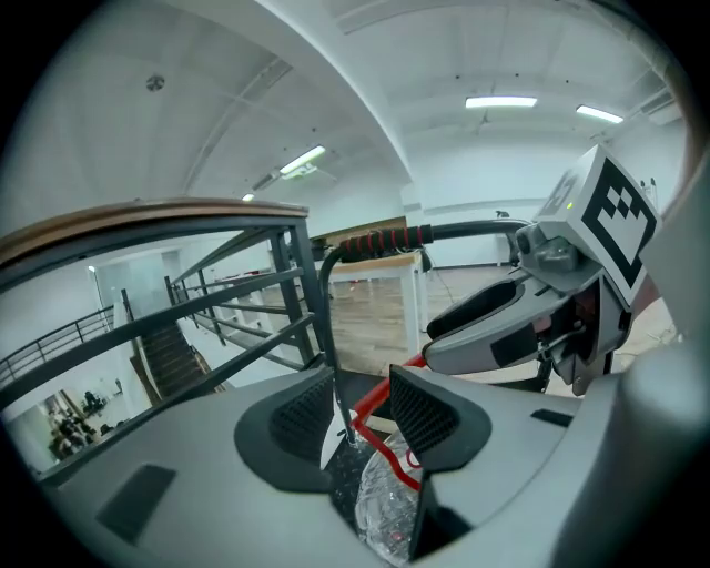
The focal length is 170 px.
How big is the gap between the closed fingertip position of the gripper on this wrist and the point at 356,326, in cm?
183.4

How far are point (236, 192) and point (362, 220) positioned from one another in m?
4.416

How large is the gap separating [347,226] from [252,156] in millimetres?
3211

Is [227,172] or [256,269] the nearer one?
[227,172]

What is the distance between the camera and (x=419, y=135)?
10.421 feet

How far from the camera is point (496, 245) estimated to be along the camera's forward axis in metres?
3.463

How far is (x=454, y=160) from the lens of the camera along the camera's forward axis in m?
3.225

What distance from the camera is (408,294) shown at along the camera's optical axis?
0.694 metres

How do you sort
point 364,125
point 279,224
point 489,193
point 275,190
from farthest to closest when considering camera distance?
point 275,190 → point 489,193 → point 364,125 → point 279,224

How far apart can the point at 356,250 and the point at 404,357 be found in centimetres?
111.9

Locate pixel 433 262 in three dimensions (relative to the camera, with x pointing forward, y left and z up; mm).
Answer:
(4299, -1929, 559)

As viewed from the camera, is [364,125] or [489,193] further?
[489,193]

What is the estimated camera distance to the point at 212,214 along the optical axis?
0.989 feet

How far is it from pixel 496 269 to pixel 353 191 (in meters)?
4.293

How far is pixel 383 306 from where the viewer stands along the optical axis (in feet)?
7.732

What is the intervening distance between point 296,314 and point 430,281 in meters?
3.059

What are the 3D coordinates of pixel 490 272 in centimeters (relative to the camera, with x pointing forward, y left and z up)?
(313.2, -281.1, 23.5)

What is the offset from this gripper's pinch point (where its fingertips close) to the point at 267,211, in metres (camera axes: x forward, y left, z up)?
(0.331, 0.284, 0.267)

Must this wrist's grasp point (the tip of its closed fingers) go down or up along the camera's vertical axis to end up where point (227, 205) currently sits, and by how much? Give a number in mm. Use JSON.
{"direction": "up", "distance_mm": 245}

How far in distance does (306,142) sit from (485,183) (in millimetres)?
4303

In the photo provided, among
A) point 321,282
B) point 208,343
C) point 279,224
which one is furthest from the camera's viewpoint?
point 208,343

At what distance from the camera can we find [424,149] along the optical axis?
341.5 centimetres

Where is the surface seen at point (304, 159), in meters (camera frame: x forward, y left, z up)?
(3.090, 1.233, 2.708)

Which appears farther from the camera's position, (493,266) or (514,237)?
(493,266)

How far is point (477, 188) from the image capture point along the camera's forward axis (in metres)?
3.219

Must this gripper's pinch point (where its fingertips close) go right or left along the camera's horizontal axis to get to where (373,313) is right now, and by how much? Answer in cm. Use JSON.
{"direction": "right", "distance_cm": 15.3}

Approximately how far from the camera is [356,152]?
3.879 meters
